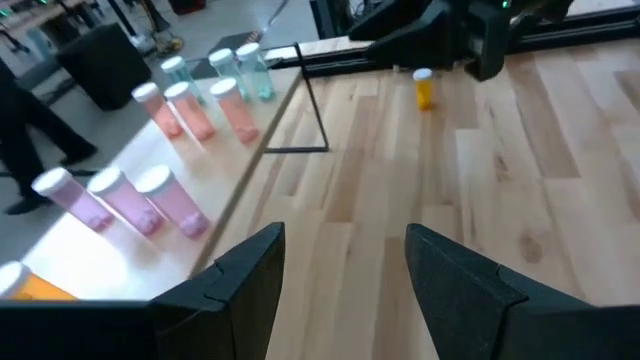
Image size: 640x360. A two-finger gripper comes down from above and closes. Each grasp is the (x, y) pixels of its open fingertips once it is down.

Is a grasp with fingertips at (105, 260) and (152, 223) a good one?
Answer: No

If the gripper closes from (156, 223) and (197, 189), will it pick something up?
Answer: Yes

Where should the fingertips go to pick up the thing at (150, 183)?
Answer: [[148, 225], [202, 185]]

